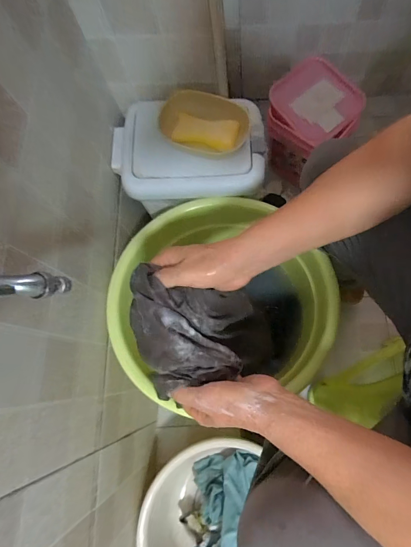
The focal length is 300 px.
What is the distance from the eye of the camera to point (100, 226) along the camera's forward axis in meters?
0.52

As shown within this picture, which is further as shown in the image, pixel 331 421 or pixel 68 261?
pixel 68 261

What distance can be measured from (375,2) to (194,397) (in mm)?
976

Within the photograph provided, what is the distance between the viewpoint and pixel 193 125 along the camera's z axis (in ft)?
1.74

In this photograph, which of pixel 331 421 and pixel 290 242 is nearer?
pixel 331 421

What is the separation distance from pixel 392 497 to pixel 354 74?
111.2 centimetres

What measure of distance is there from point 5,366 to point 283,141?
28.76 inches

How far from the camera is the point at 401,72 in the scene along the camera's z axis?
89.5 centimetres

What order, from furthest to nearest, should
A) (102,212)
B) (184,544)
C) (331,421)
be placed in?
(184,544)
(102,212)
(331,421)

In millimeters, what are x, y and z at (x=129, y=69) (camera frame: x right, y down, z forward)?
(-118, -341, 558)

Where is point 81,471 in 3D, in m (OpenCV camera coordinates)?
(-0.158, 0.266, 0.406)

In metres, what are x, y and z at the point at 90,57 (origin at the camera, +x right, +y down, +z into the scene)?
(-0.172, -0.339, 0.536)

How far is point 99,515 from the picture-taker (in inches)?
17.27

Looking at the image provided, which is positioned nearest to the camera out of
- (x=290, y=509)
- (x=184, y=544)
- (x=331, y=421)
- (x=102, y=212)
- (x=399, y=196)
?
(x=290, y=509)

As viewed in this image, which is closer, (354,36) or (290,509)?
(290,509)

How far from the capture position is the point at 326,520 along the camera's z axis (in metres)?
0.23

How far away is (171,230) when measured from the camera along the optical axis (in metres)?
0.55

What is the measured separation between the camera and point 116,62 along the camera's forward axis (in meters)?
0.55

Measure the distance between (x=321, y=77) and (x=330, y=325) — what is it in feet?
2.07

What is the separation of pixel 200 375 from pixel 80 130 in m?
0.40

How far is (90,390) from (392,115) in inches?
44.08

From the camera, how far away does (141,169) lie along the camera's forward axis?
535 mm

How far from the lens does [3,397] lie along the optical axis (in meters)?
0.29
